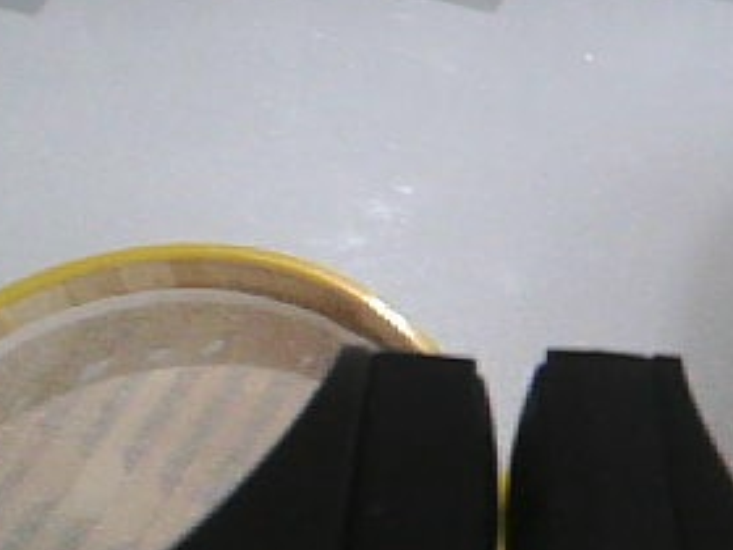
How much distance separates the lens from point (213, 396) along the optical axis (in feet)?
1.502

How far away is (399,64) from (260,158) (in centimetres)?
7.7

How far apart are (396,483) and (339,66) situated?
1.596ft

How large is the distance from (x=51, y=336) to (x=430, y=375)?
14.47 inches

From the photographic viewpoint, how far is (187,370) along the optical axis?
464 millimetres

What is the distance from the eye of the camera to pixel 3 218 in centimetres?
53.9

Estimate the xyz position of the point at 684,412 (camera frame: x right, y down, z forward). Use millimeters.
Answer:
(26, 11, 104)

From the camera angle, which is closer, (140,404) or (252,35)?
(140,404)

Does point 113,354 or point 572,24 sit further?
point 572,24

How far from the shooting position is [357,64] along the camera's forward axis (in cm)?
57.1

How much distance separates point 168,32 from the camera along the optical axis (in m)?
0.589

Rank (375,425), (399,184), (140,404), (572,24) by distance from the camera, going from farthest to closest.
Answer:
(572,24) → (399,184) → (140,404) → (375,425)

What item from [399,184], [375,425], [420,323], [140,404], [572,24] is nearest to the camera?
[375,425]

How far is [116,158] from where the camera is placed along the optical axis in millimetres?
551

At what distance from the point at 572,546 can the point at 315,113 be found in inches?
18.80

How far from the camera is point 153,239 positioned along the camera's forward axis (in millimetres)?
526

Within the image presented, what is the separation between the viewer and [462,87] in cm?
55.8

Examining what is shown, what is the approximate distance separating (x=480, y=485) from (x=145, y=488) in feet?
1.179

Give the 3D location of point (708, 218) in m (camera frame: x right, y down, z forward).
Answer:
(0.137, -0.022, 0.507)

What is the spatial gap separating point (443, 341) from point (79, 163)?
17.6cm

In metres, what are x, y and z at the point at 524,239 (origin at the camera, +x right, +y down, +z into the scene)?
(0.063, -0.014, 0.510)

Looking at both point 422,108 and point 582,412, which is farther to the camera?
point 422,108

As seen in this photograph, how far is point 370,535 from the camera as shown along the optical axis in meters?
0.090
